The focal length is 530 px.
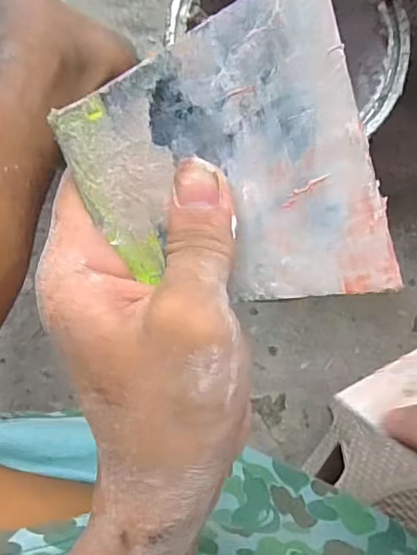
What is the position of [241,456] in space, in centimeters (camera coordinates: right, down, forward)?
(2.3, 12.6, 37.5)

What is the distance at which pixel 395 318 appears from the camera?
58.0cm

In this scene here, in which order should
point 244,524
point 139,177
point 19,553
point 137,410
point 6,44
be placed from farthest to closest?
point 6,44 > point 244,524 > point 19,553 > point 139,177 > point 137,410

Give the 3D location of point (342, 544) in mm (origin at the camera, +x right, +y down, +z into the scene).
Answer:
(81, 161, 323)

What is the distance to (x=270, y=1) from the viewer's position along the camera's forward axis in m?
0.17

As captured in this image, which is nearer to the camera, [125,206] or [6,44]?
[125,206]

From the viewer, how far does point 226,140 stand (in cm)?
18.6

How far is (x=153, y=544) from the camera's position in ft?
0.59

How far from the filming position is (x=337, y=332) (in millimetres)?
583

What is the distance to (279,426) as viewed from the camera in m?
0.59

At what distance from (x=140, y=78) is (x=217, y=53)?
0.089ft

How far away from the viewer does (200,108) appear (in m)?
0.18

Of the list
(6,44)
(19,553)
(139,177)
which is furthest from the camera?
(6,44)

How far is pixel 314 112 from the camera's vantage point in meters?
0.18

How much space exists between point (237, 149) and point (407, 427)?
133 millimetres

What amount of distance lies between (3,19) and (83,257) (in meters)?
0.38

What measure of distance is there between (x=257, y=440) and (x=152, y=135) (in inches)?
18.81

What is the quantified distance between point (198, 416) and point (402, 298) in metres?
0.47

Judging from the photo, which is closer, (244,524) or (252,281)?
(252,281)

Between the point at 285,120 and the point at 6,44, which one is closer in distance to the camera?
the point at 285,120

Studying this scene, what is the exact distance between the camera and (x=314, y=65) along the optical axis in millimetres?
177

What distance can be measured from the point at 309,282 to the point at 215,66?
8.5 centimetres

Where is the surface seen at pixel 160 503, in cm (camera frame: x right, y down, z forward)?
(-1.6, 7.4, 17.6)
